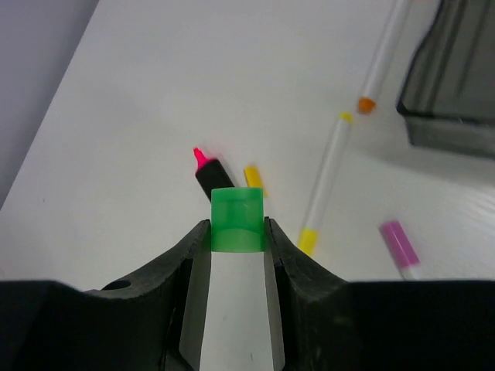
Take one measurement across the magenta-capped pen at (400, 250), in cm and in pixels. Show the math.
Actual size ≈ 1.4 cm
Opposite edges: (392, 255), (411, 246)
Apparent size = √((411 − 392)² + (255 − 246)²) = 21 px
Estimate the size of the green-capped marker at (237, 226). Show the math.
Actual size ≈ 3.0 cm
Opposite edges: (237, 188), (237, 252)
Apparent size = 252 − 188 = 64 px
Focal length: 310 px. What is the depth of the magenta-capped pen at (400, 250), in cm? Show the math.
Depth = focal length × actual size ÷ apparent size = 310 × 1.4 ÷ 21 = 20.7 cm
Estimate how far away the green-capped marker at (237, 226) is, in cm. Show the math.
Depth = focal length × actual size ÷ apparent size = 310 × 3.0 ÷ 64 = 14.5 cm
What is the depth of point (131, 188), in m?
0.34
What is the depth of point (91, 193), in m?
0.37
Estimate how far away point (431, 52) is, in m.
0.19
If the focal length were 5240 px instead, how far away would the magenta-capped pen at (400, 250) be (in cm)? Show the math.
Depth = focal length × actual size ÷ apparent size = 5240 × 1.4 ÷ 21 = 349.3 cm
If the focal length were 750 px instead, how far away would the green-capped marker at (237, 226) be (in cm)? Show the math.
Depth = focal length × actual size ÷ apparent size = 750 × 3.0 ÷ 64 = 35.2 cm
